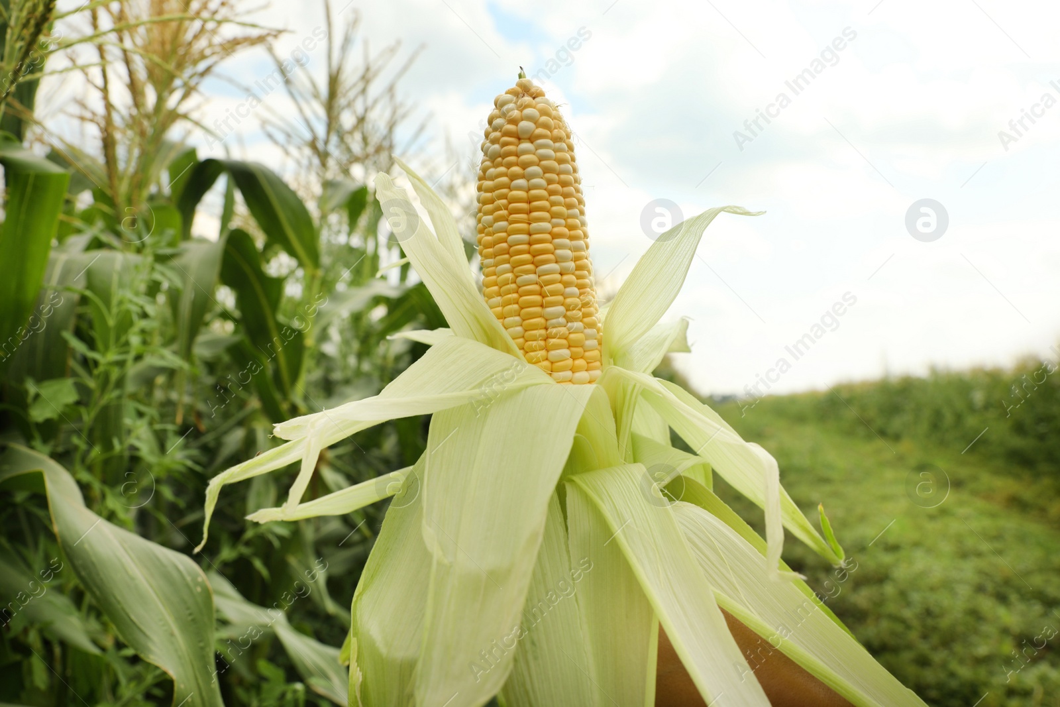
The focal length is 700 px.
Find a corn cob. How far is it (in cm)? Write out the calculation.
Location: (538, 236)
Opposite edges: (521, 73), (561, 381)
Apparent size = sqrt((561 - 521)^2 + (381 - 73)^2) = 311 px
Physical size ≈ 16.5 cm
Distance = focal length * physical size / apparent size = 700 * 16.5 / 311 = 37.1 cm
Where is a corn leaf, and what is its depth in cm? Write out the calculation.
Location: (390, 403)
Opposite edges: (206, 492), (524, 362)
Apparent size = sqrt((524 - 206)^2 + (492 - 362)^2) = 344 px
Physical size ≈ 16.1 cm
Distance = focal length * physical size / apparent size = 700 * 16.1 / 344 = 32.8 cm
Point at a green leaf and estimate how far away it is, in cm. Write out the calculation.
Location: (261, 309)
Opposite edges: (231, 230), (293, 391)
Apparent size = sqrt((293 - 231)^2 + (391 - 230)^2) = 173 px
Physical size ≈ 19.1 cm
Distance = focal length * physical size / apparent size = 700 * 19.1 / 173 = 77.3 cm
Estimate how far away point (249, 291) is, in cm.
77.1
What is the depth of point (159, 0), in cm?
90.1
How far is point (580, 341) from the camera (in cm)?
37.3
